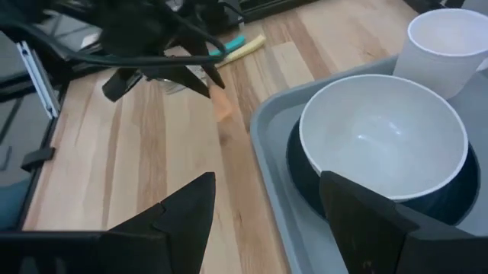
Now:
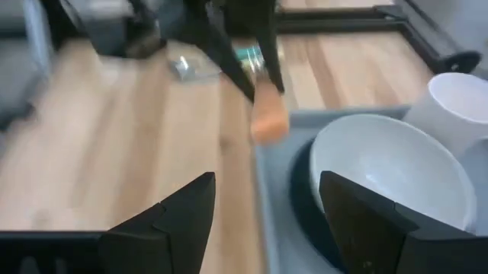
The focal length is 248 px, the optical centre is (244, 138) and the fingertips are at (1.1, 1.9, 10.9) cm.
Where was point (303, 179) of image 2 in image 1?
[301, 154]
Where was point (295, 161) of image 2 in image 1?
[290, 139]
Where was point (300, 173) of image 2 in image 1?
[296, 150]
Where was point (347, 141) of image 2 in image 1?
[335, 107]
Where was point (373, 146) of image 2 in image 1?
[363, 106]
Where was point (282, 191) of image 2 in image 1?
[284, 170]
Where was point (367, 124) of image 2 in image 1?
[353, 86]
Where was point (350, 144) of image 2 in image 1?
[339, 109]
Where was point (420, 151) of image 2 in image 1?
[410, 99]
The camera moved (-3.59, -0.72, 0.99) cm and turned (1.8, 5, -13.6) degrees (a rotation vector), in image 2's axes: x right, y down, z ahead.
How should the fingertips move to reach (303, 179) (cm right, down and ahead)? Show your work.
In image 1: (301, 154)
Lens distortion: small
Without the rotation = (301, 154) rotated by (-1.8, -5, 13.6) degrees = (273, 172)
Shift in x = 273 - 303 = -30 px
Pixels from centre = 273 - 244 = 29 px
Depth = (focal length * move right - pixels from centre * move ahead) / shift = (248 * (-3.59) - 29 * 0.99) / (-30) = (-890.32 - 28.71) / (-30) = -919.03 / (-30) = 30.6 cm
Right of the camera = (x - centre x) * depth / focal length = (303 - 244) * 30.6 / 248 = 7.3 cm
Down from the camera = (y - centre y) * depth / focal length = (179 - 138) * 30.6 / 248 = 5.1 cm
Offset = (right, down, depth) - fingertips = (7.3, 5.1, 30.6) - (1.1, 1.9, 10.9) = (6.2, 3.2, 19.7) cm
Between the fingers? no
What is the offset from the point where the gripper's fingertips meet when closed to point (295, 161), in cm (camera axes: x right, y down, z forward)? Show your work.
In image 1: (290, 139)
Lens distortion: small
Without the rotation = (290, 139) rotated by (-1.8, -5, 13.6) degrees = (266, 155)
Shift in x = 266 - 295 = -29 px
Pixels from centre = 266 - 244 = 22 px
Depth = (focal length * move right - pixels from centre * move ahead) / shift = (248 * (-3.59) - 22 * 0.99) / (-29) = (-890.32 - 21.78) / (-29) = -912.1 / (-29) = 31.5 cm
Right of the camera = (x - centre x) * depth / focal length = (295 - 244) * 31.5 / 248 = 6.5 cm
Down from the camera = (y - centre y) * depth / focal length = (161 - 138) * 31.5 / 248 = 2.9 cm
Offset = (right, down, depth) - fingertips = (6.5, 2.9, 31.5) - (1.1, 1.9, 10.9) = (5.4, 1.0, 20.6) cm
Between the fingers? no
